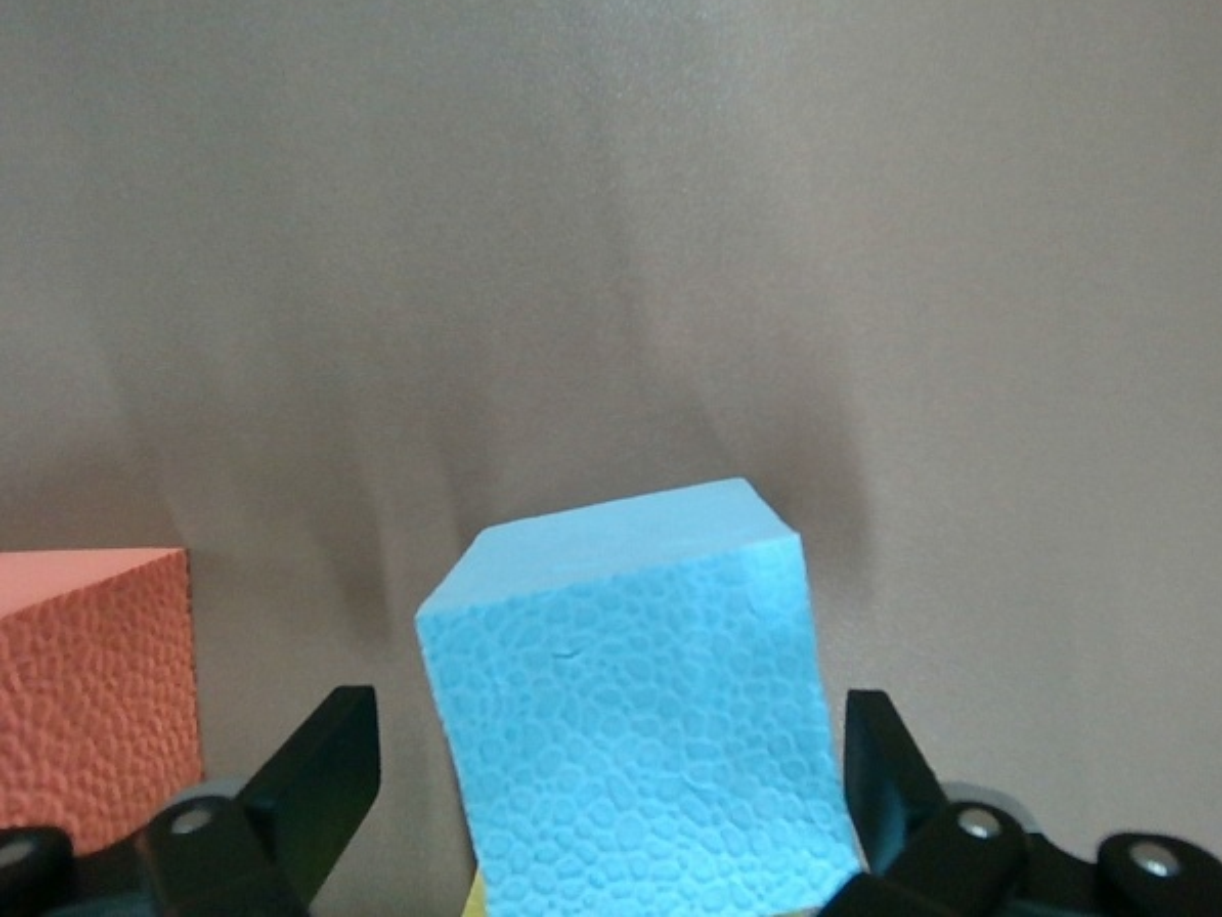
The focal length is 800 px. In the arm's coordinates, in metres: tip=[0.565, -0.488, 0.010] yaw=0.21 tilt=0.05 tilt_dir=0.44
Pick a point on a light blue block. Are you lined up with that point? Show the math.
Light blue block: at (621, 656)
Going straight down, the gripper lands at: (611, 734)
Gap right in the image ~ 0.003 m
Gap up in the image ~ 0.034 m
Image right, in the arm's axes = (cos(yaw), sin(yaw)) = (cos(0.21), sin(0.21)) = (0.978, 0.208)
Image up, in the arm's axes = (-sin(yaw), cos(yaw)) = (-0.208, 0.978)
Move = gap right * image right + gap up * image up = 0.003 * (0.978, 0.208) + 0.034 * (-0.208, 0.978) = (-0.004, 0.034) m
Target = tip + move = (0.565, -0.488) + (-0.004, 0.034) = (0.561, -0.454) m
Distance to move = sqrt((-0.004)**2 + 0.034**2) = 0.034 m
Lined up (within 0.02 m)? 0.034 >= 0.02, so no
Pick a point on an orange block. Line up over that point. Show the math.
Orange block: at (97, 660)
Going straight down, the gripper lands at: (611, 734)
Gap right in the image ~ -0.096 m
Gap up in the image ~ 0.023 m
Image right, in the arm's axes = (cos(yaw), sin(yaw)) = (cos(0.21), sin(0.21)) = (0.978, 0.208)
Image up, in the arm's axes = (-sin(yaw), cos(yaw)) = (-0.208, 0.978)
Move = gap right * image right + gap up * image up = -0.096 * (0.978, 0.208) + 0.023 * (-0.208, 0.978) = (-0.099, 0.003) m
Target = tip + move = (0.565, -0.488) + (-0.099, 0.003) = (0.466, -0.485) m
Distance to move = sqrt((-0.099)**2 + 0.003**2) = 0.099 m
Lined up already (within 0.02 m)? 0.099 >= 0.02, so no
